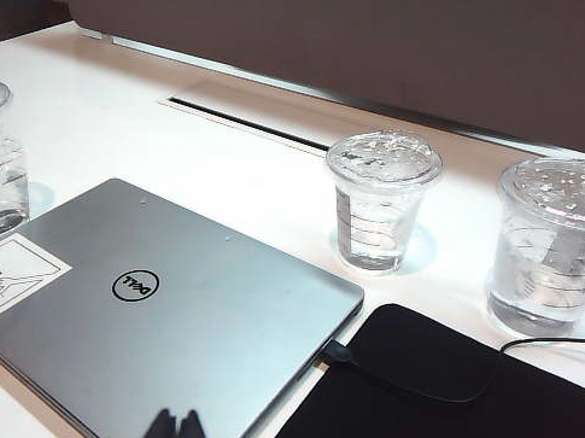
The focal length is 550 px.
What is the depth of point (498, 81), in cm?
65.9
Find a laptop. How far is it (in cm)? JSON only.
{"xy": [127, 305], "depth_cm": 45.2}
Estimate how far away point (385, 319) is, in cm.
45.0
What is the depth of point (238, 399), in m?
0.374
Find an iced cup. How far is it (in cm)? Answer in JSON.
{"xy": [554, 251], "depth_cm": 38.3}
